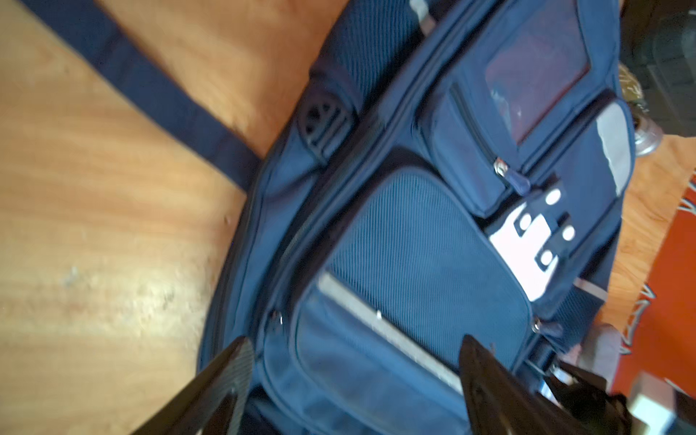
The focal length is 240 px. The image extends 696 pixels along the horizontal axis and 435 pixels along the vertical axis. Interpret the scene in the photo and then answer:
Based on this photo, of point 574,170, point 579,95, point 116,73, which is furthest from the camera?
point 574,170

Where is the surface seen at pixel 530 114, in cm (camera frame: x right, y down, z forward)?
(15.0, -7.5, 20.6)

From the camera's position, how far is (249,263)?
0.150 m

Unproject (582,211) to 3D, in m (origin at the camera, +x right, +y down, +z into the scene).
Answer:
(0.252, 0.002, 0.268)

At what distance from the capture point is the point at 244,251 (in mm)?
148

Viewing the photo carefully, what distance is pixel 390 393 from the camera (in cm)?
19.4

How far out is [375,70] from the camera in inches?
6.12

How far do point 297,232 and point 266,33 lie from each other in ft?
0.396

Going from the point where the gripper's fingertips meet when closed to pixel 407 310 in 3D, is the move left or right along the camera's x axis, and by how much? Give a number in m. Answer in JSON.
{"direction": "right", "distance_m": 0.043}

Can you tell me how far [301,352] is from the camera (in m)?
0.157

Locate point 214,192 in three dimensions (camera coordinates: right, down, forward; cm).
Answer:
(-9.2, -1.1, 16.3)

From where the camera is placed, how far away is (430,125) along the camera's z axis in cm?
16.7

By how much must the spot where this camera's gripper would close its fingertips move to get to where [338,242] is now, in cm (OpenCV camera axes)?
(-0.8, -3.1, 6.3)

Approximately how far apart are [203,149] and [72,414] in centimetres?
17.9

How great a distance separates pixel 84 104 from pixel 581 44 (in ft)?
1.156

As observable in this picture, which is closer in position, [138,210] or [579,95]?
[138,210]

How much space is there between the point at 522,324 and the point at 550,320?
0.194ft

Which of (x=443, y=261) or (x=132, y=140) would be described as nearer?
(x=132, y=140)

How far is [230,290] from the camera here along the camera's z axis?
5.87 inches

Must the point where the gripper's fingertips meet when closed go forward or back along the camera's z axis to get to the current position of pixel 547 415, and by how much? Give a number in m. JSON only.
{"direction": "back", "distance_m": 0.034}

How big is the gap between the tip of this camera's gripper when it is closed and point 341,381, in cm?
10.1

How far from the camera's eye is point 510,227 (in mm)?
222

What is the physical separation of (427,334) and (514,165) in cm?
15.5

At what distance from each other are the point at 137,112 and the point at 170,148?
0.88 inches

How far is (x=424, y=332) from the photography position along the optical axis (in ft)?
0.658

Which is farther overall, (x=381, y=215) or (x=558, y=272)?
(x=558, y=272)

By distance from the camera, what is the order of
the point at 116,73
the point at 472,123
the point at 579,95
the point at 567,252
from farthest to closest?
the point at 567,252 > the point at 579,95 > the point at 472,123 > the point at 116,73
